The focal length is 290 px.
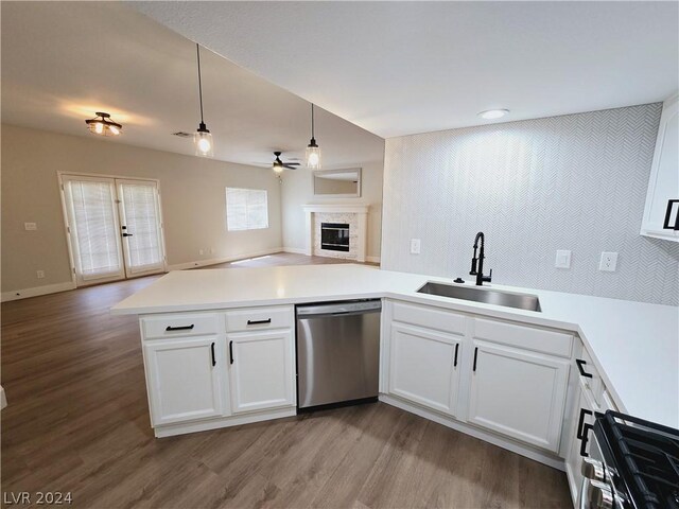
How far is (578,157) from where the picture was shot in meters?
1.91

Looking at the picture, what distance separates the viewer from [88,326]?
3508mm

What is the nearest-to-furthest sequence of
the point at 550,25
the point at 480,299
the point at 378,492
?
the point at 550,25 → the point at 378,492 → the point at 480,299

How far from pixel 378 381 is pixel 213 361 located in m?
1.16

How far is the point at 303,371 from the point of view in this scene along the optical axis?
77.6 inches

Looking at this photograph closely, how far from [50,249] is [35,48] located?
378 cm

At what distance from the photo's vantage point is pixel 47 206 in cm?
456

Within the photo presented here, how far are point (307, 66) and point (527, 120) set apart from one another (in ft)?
5.25

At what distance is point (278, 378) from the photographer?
1.92 metres

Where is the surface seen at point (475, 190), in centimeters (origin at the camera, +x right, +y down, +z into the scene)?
(106, -50, 225)

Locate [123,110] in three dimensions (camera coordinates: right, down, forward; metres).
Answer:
(-2.58, -1.72, 3.44)

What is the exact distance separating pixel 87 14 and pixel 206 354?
7.29ft

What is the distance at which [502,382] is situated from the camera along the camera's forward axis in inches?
66.4

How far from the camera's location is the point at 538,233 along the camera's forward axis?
81.6 inches

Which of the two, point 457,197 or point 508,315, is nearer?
point 508,315

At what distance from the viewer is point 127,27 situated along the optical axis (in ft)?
6.22

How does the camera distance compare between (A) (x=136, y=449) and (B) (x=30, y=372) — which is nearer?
(A) (x=136, y=449)

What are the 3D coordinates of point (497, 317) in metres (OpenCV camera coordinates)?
(0.91, 0.36, 1.66)

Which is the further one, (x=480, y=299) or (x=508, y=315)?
(x=480, y=299)

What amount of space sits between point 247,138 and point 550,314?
4713 mm

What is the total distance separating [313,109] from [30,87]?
2777mm

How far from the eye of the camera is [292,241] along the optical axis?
9.00 metres

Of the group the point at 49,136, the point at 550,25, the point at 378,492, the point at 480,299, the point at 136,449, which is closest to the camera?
the point at 550,25
